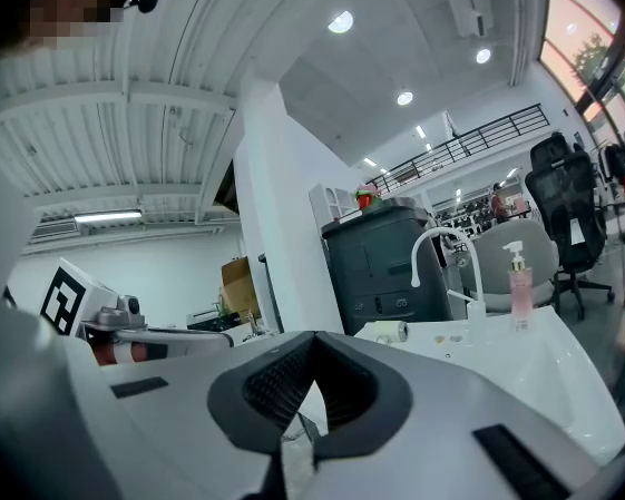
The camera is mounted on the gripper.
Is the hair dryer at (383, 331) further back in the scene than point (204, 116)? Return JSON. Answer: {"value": false}
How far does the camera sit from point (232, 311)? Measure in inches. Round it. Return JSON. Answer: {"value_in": 68}
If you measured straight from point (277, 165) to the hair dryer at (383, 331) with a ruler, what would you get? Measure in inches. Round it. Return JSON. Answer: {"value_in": 37}
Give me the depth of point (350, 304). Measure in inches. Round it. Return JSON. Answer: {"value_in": 36}
